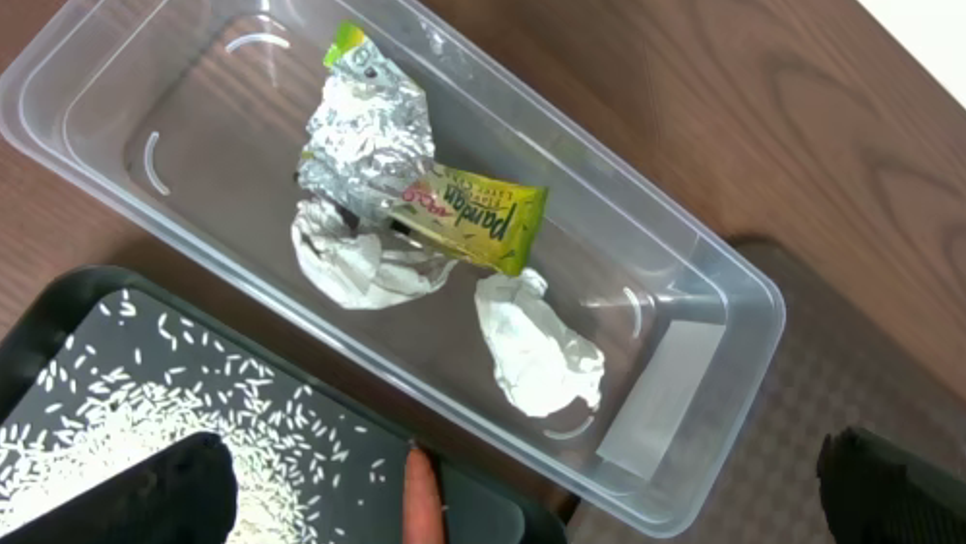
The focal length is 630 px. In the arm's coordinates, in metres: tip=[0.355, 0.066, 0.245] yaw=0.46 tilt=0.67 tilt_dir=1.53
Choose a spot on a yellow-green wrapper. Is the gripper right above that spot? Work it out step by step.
Yellow-green wrapper: at (473, 211)
Where the gripper would land: (347, 357)
Error right in the picture ≈ 0.056 m
Error up in the picture ≈ 0.075 m
Picture right, in the arm's axes = (cos(yaw), sin(yaw)) = (cos(0.46), sin(0.46)) = (0.896, 0.444)
Picture up, in the arm's axes = (-sin(yaw), cos(yaw)) = (-0.444, 0.896)
Move = error right × picture right + error up × picture up = 0.056 × (0.896, 0.444) + 0.075 × (-0.444, 0.896) = (0.017, 0.092) m
Goal = tip + move = (0.355, 0.066) + (0.017, 0.092) = (0.372, 0.158) m
Distance to move = √(0.017² + 0.092²) = 0.094 m
Lined up (within 0.02 m)? 0.094 ≥ 0.02, so no
